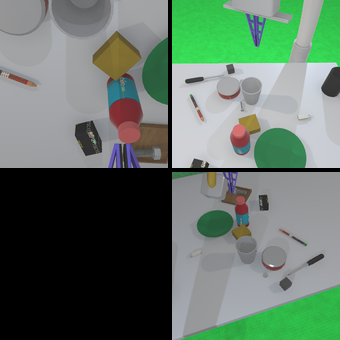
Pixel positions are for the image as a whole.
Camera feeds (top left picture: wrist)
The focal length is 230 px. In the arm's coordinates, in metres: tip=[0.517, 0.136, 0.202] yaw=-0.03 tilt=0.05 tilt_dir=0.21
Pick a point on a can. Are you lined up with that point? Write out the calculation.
Can: at (15, 15)
Going straight down, the gripper lands at: (106, 26)
Error right in the picture ≈ -0.119 m
Error up in the picture ≈ -0.001 m
Picture right, in the arm's axes = (cos(yaw), sin(yaw)) = (cos(-0.03), sin(-0.03)) = (1.000, -0.030)
Picture up, in the arm's axes = (-sin(yaw), cos(yaw)) = (0.030, 1.000)
Move = error right × picture right + error up × picture up = -0.119 × (1.000, -0.030) + (-0.001) × (0.030, 1.000) = (-0.119, 0.003) m
Target = tip + move = (0.517, 0.136) + (-0.119, 0.003) = (0.398, 0.139) m
Length of the move = √((-0.119)² + 0.003²) = 0.119 m
Lined up (within 0.02 m)? 0.119 ≥ 0.02, so no
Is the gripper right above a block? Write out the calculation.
Block: at (116, 56)
Going straight down, the gripper lands at: (106, 26)
Error right in the picture ≈ 0.019 m
Error up in the picture ≈ -0.066 m
Picture right, in the arm's axes = (cos(yaw), sin(yaw)) = (cos(-0.03), sin(-0.03)) = (1.000, -0.030)
Picture up, in the arm's axes = (-sin(yaw), cos(yaw)) = (0.030, 1.000)
Move = error right × picture right + error up × picture up = 0.019 × (1.000, -0.030) + (-0.066) × (0.030, 1.000) = (0.017, -0.067) m
Target = tip + move = (0.517, 0.136) + (0.017, -0.067) = (0.534, 0.069) m
Length of the move = √(0.017² + (-0.067)²) = 0.069 m
Lined up (within 0.02 m)? 0.069 ≥ 0.02, so no
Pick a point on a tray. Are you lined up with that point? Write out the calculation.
Tray: at (156, 138)
Going straight down, the gripper lands at: (106, 26)
Error right in the picture ≈ 0.117 m
Error up in the picture ≈ -0.279 m
Picture right, in the arm's axes = (cos(yaw), sin(yaw)) = (cos(-0.03), sin(-0.03)) = (1.000, -0.030)
Picture up, in the arm's axes = (-sin(yaw), cos(yaw)) = (0.030, 1.000)
Move = error right × picture right + error up × picture up = 0.117 × (1.000, -0.030) + (-0.279) × (0.030, 1.000) = (0.109, -0.283) m
Target = tip + move = (0.517, 0.136) + (0.109, -0.283) = (0.626, -0.147) m
Length of the move = √(0.109² + (-0.283)²) = 0.303 m
Lined up (within 0.02 m)? 0.303 ≥ 0.02, so no
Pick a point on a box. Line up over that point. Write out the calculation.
Box: at (88, 138)
Going straight down, the gripper lands at: (106, 26)
Error right in the picture ≈ -0.029 m
Error up in the picture ≈ -0.242 m
Picture right, in the arm's axes = (cos(yaw), sin(yaw)) = (cos(-0.03), sin(-0.03)) = (1.000, -0.030)
Picture up, in the arm's axes = (-sin(yaw), cos(yaw)) = (0.030, 1.000)
Move = error right × picture right + error up × picture up = -0.029 × (1.000, -0.030) + (-0.242) × (0.030, 1.000) = (-0.036, -0.241) m
Target = tip + move = (0.517, 0.136) + (-0.036, -0.241) = (0.481, -0.105) m
Length of the move = √((-0.036)² + (-0.241)²) = 0.244 m
Already lined up (within 0.02 m)? 0.244 ≥ 0.02, so no
